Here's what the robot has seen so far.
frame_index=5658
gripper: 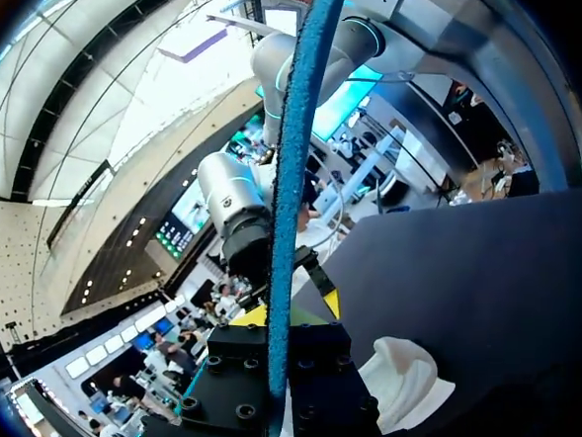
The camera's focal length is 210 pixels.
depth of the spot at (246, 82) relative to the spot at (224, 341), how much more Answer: 15.8 feet.
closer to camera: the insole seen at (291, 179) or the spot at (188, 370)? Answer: The insole seen at (291, 179).
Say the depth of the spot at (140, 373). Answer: 11.3 feet.
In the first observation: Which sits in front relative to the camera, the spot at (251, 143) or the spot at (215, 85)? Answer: The spot at (215, 85).
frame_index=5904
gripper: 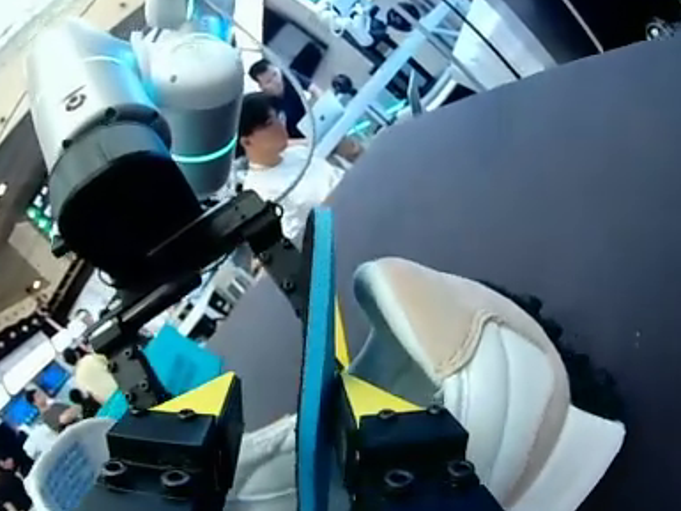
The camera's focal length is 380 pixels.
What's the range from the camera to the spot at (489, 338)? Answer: 0.3 feet.
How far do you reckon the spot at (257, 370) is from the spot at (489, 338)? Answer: 1.5 feet.
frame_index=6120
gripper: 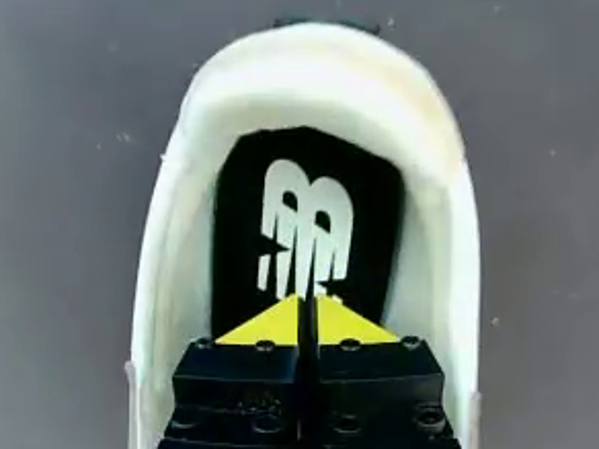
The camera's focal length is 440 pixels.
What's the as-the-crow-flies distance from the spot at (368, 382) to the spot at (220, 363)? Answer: 0.1 feet.
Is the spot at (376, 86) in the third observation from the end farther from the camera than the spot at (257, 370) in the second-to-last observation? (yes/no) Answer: Yes.
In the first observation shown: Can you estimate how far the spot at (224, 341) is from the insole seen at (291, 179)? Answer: 0.2 feet.
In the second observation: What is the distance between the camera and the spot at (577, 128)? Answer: 0.9 feet.
